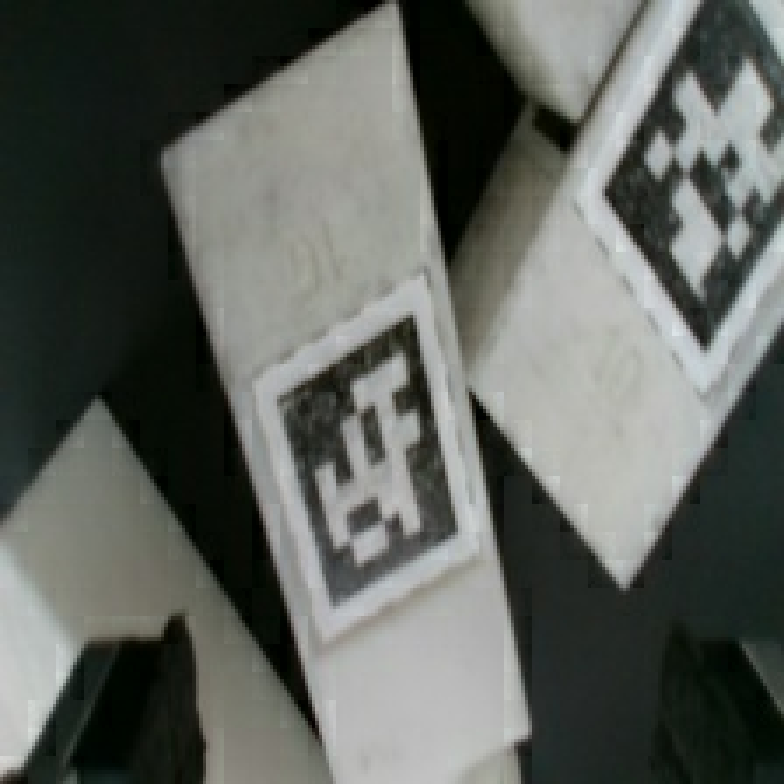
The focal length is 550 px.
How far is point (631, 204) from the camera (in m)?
0.070
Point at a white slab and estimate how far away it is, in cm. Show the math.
Pixel: (302, 211)
Edge pixels: (241, 426), (465, 385)
Apparent span = √((465 − 241)² + (426 − 385)²) = 228 px
Actual span ≈ 3.0 cm
Depth = focal length × actual span / apparent span = 550 × 3.0 / 228 = 7.2 cm
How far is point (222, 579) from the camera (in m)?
0.111
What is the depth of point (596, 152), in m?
0.069
